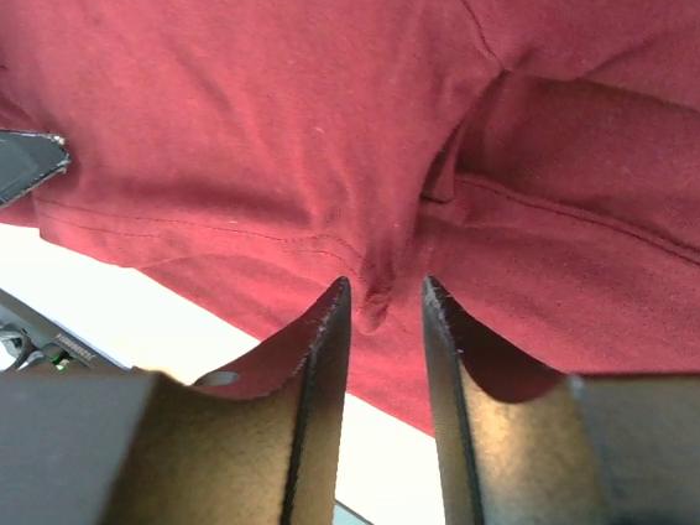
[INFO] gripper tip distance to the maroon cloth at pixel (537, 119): 68 mm
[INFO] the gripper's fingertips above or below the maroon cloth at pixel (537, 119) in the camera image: below
